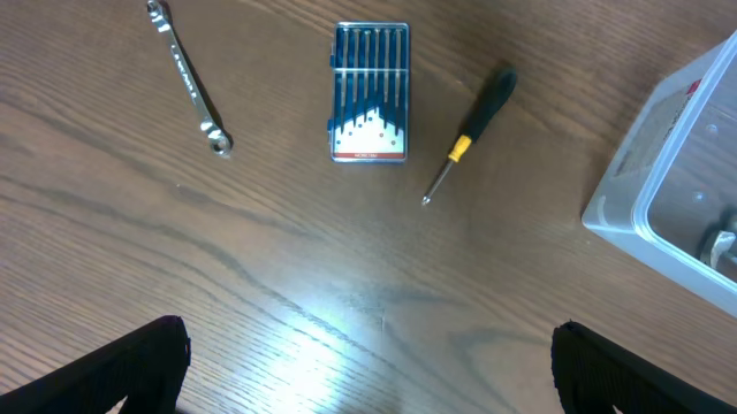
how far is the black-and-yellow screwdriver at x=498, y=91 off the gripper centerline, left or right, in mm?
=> 121 millimeters right
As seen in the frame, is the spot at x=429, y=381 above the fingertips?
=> No
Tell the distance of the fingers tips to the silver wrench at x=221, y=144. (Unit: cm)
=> Approximately 31.1 centimeters
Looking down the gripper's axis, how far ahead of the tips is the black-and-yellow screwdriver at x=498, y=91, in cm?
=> Approximately 29.7 centimeters
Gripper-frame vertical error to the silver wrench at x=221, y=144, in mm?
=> 31 millimeters down
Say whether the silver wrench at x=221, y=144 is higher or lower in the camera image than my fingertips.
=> Higher
